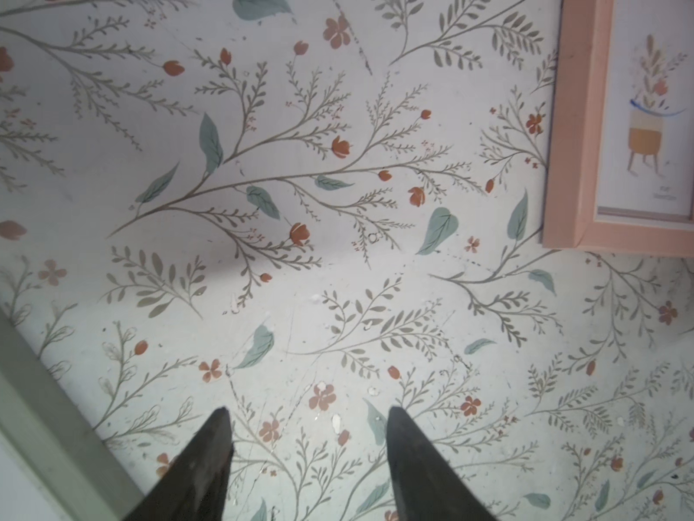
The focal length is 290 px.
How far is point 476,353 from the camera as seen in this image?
0.20 m

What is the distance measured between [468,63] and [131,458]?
27.6 centimetres

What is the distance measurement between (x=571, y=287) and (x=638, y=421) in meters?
0.12

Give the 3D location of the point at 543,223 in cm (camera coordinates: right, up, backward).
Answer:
(12.4, 2.2, -19.9)

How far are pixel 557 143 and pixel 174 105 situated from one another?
222mm

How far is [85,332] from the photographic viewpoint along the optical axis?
13.3cm

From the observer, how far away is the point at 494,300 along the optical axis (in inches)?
7.68

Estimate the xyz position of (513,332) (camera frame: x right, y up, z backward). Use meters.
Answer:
(0.106, -0.044, -0.201)

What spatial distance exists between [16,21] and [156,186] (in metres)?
0.09

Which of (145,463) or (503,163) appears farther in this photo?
(503,163)

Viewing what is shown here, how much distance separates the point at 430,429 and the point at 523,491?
91mm

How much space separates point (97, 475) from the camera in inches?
5.46

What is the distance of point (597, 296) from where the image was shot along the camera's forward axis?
0.709ft

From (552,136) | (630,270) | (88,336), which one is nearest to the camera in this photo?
(88,336)

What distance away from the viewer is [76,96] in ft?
0.41

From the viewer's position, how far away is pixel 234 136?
144mm

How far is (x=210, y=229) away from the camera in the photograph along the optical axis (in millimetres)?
145

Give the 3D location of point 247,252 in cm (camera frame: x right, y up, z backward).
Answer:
(-5.4, 0.4, -15.1)

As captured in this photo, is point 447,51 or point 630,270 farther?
point 630,270

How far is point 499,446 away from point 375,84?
0.23 metres

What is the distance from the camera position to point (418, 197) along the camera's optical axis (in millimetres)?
174

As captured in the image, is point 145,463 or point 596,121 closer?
point 145,463

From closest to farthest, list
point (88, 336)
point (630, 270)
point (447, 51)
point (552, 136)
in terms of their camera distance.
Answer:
point (88, 336) → point (447, 51) → point (552, 136) → point (630, 270)
